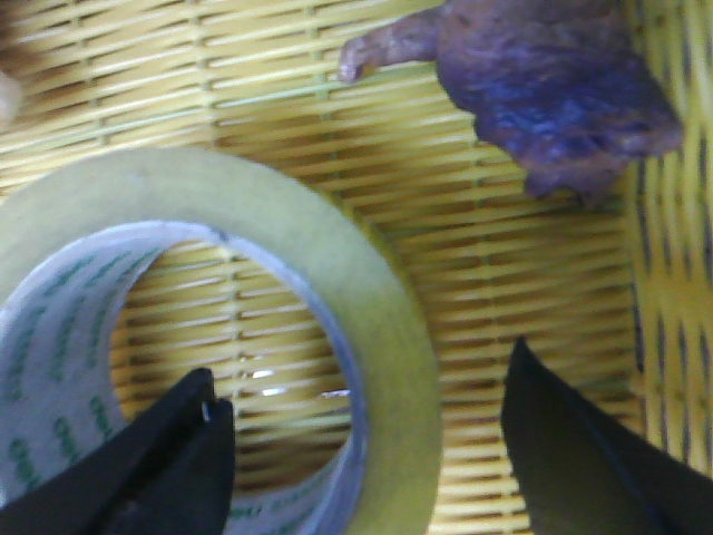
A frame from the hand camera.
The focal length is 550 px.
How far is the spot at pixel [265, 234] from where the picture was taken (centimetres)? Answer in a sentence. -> The spot at pixel [265, 234] lies at roughly 10.6 centimetres from the camera.
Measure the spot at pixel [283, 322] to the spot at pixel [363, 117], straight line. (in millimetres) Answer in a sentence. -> The vector from the spot at pixel [283, 322] to the spot at pixel [363, 117] has a length of 63 millimetres.
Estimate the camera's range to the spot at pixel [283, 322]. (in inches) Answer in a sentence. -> The z-distance from the camera to the spot at pixel [283, 322] is 6.3 inches.
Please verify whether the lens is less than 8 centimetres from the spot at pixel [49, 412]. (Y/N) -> N
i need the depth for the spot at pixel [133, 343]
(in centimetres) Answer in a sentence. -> The spot at pixel [133, 343] is at a depth of 16.7 centimetres.
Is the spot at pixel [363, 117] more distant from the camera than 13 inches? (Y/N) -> N
